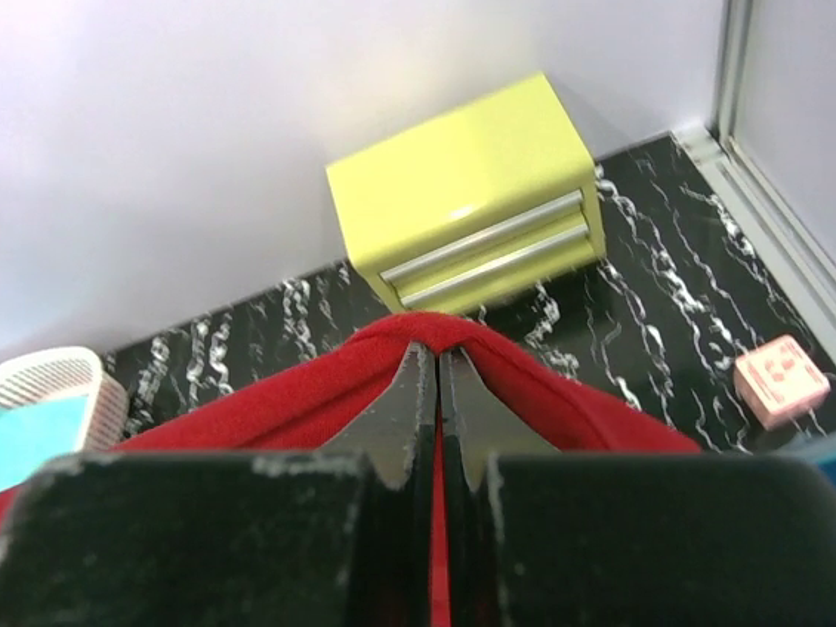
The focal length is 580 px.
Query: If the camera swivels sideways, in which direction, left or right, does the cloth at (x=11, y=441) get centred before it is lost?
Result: left
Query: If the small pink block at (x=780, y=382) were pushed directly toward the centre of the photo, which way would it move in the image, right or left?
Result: left
